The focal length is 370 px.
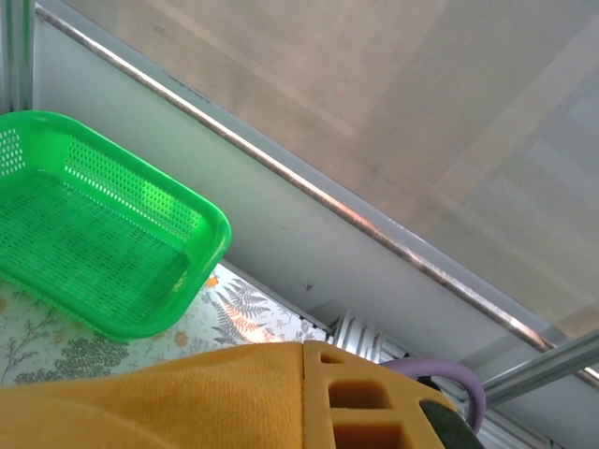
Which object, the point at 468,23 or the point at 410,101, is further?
the point at 410,101

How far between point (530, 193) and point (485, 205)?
6.2 centimetres

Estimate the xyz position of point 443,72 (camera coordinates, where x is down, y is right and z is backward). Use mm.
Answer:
(-203, 196, -487)

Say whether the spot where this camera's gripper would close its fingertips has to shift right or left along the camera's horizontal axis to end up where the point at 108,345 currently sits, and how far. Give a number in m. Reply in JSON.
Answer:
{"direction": "left", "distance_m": 0.251}

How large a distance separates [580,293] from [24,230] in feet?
2.85

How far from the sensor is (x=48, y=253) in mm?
523

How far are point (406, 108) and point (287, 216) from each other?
0.30 m

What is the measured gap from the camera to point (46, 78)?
0.73m

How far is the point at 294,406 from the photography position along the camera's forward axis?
0.208 feet

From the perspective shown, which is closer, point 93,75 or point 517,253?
point 517,253

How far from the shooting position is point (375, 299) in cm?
76.1

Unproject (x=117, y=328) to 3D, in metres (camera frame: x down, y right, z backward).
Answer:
(0.117, -0.200, -0.411)

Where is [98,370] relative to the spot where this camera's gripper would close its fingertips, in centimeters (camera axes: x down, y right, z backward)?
(15.0, -25.0, -36.7)

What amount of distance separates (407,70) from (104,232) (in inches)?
20.44

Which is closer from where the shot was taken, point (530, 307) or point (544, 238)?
point (544, 238)

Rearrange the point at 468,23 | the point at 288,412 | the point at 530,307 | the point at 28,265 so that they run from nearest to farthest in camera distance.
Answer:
the point at 288,412 → the point at 468,23 → the point at 28,265 → the point at 530,307

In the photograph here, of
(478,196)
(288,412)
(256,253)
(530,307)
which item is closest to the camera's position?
(288,412)

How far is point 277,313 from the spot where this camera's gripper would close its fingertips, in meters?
0.57

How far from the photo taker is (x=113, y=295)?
20.85 inches

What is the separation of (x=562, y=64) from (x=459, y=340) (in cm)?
52.2

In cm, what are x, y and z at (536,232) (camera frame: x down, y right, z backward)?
(1.2, 37.3, -56.4)

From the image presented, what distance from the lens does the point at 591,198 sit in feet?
1.68

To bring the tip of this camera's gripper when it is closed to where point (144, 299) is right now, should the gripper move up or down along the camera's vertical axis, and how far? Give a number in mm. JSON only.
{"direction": "down", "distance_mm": 78}

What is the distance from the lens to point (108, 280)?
0.54 meters

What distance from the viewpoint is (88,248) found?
559 mm

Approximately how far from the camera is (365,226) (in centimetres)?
67.0

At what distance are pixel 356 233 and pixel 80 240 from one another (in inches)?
18.18
